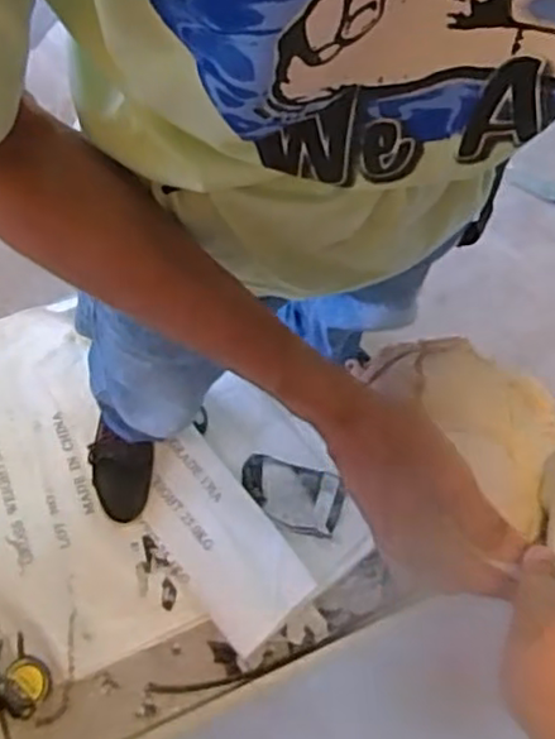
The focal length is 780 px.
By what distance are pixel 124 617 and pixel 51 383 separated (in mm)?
375

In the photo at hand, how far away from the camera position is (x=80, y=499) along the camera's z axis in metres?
1.272

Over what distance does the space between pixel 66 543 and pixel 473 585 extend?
909 millimetres

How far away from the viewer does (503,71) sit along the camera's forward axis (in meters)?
0.306

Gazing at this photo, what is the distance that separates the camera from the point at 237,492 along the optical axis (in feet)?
4.241

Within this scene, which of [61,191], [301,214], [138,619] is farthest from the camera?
[138,619]

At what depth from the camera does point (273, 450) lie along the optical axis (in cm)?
132.5

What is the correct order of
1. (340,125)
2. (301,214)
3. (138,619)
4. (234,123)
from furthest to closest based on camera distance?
(138,619)
(301,214)
(340,125)
(234,123)

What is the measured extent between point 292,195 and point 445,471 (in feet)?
0.556

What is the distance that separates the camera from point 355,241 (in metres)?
0.466

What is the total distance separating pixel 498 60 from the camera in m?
0.301

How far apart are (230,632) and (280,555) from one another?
5.10 inches

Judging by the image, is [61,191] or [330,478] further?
[330,478]

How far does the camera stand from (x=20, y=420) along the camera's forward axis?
1281 millimetres

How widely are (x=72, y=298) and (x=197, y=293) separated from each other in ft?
3.202

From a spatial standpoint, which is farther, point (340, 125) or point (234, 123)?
point (340, 125)

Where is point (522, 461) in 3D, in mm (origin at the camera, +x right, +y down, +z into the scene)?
(147, 51, 515)

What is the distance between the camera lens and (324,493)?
1310 mm

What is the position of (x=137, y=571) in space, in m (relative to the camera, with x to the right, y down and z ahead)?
(-0.222, 0.302, 1.263)

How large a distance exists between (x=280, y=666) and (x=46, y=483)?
0.442 m

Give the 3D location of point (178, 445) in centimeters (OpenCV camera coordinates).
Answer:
(-16.3, 11.6, 129.1)

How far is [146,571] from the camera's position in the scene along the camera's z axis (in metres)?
1.265

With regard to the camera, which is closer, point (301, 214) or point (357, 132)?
point (357, 132)
